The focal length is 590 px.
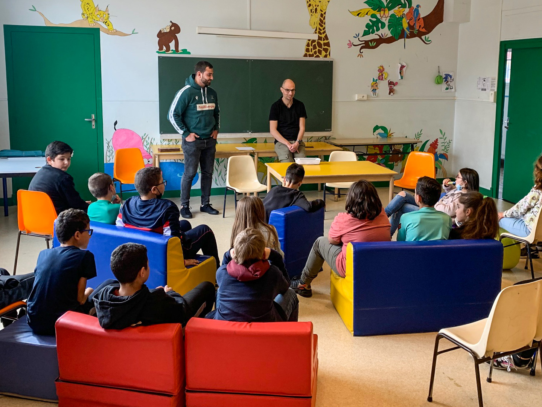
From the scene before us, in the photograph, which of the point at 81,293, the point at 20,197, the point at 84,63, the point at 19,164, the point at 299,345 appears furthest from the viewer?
the point at 84,63

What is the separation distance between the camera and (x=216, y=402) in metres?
2.61

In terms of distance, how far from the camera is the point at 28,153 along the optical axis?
22.2ft

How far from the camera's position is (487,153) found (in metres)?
7.98

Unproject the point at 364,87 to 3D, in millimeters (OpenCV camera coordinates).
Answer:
(1322, -1629, 8239)

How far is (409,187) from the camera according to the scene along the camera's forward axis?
264 inches

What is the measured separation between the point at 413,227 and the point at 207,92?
12.4 ft

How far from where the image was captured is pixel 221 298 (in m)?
2.81

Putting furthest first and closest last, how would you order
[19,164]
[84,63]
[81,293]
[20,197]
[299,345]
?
[84,63]
[19,164]
[20,197]
[81,293]
[299,345]

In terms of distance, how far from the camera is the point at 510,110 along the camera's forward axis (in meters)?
7.57

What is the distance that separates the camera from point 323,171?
5907mm

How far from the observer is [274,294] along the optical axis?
283cm

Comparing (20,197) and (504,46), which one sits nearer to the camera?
(20,197)

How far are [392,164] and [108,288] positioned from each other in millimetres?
6573

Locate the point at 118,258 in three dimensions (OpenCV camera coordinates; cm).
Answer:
(-66, 24, 257)

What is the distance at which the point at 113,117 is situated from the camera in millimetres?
7490

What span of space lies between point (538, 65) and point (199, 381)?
241 inches

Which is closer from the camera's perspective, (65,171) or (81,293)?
(81,293)

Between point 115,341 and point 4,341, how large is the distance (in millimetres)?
674

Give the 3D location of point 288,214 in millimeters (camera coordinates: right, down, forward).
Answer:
(131, 81, 4279)

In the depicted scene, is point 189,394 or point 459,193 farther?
point 459,193

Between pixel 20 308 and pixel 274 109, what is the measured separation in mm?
4363

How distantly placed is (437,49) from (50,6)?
519 cm
